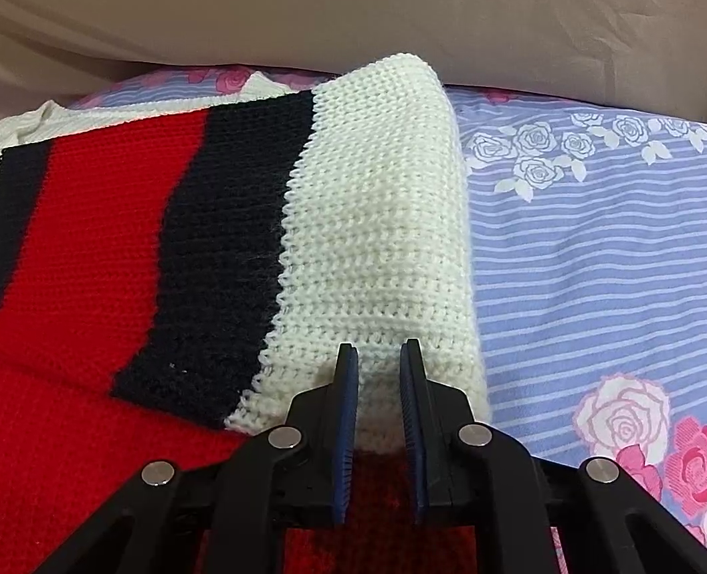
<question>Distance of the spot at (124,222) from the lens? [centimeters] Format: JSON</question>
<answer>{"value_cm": 17.1}</answer>
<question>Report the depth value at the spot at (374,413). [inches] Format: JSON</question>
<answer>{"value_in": 4.7}</answer>
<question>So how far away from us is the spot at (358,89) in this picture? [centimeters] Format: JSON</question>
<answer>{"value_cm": 18.6}</answer>
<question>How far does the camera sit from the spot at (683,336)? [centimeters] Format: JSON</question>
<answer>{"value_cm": 14.4}</answer>
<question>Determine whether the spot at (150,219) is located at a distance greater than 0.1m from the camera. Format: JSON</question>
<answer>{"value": true}</answer>
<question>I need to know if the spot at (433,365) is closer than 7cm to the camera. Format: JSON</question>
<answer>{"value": false}</answer>
